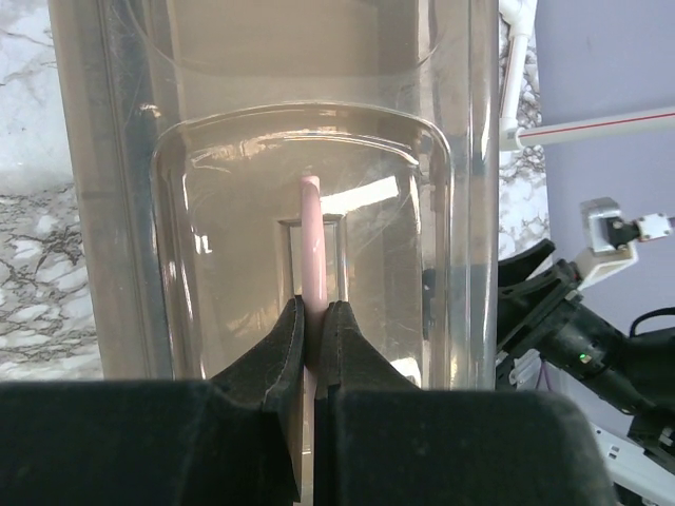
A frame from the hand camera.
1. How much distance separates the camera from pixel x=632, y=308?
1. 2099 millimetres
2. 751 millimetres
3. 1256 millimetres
2. 751 millimetres
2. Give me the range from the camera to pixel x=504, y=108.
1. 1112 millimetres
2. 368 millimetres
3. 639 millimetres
3. 639 millimetres
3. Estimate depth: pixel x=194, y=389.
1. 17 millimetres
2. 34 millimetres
2. 34 millimetres
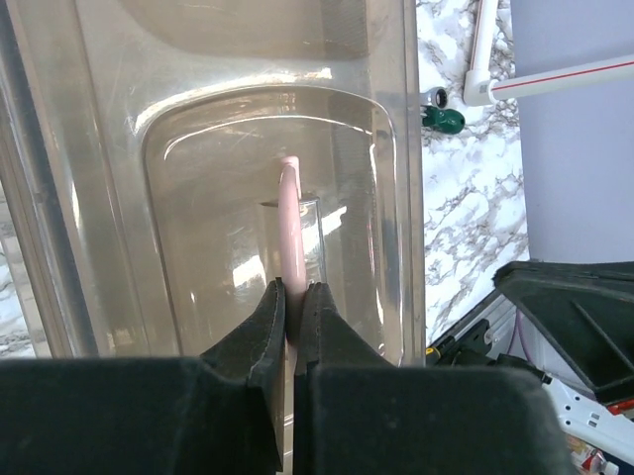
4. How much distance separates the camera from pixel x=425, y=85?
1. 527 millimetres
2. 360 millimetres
1. 527 millimetres
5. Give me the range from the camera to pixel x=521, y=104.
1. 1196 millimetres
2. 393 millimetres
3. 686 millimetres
3. 686 millimetres
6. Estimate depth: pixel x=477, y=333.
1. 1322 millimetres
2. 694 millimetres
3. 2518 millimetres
2. 694 millimetres
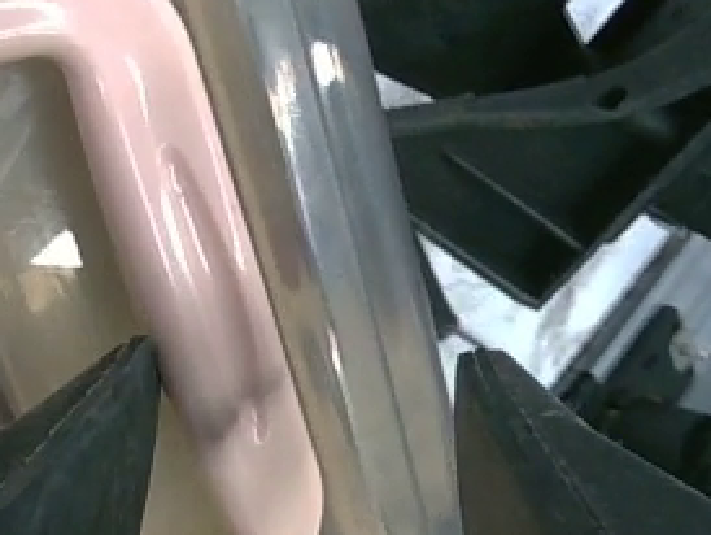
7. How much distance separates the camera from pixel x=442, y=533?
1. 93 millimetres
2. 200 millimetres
2. 200 millimetres
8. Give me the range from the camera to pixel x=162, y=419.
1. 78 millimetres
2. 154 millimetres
2. 154 millimetres
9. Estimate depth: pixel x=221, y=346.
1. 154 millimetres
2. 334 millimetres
1. 154 millimetres
